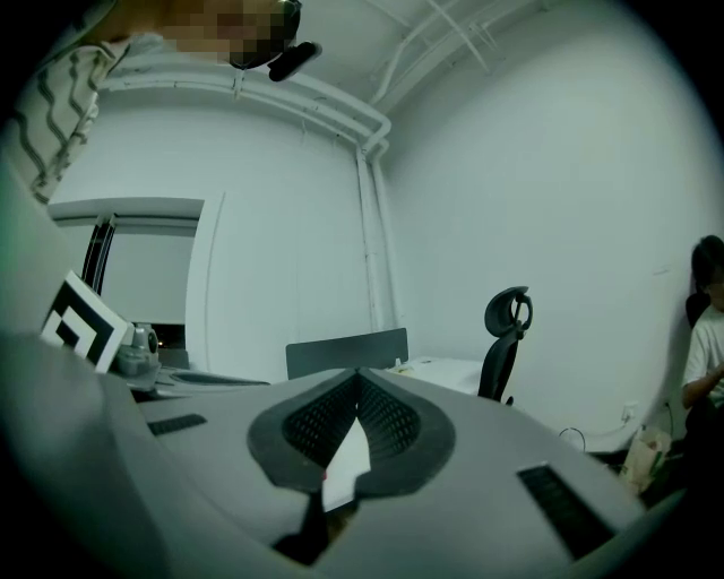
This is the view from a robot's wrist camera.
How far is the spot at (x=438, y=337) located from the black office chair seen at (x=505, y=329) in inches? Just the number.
26.5
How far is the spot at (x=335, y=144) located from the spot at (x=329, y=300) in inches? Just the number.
59.8
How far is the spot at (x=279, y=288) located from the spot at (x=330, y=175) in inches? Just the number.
40.0
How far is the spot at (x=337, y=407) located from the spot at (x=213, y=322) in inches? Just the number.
35.2
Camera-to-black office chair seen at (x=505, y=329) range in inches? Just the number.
18.2
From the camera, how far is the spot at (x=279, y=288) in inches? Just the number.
34.7
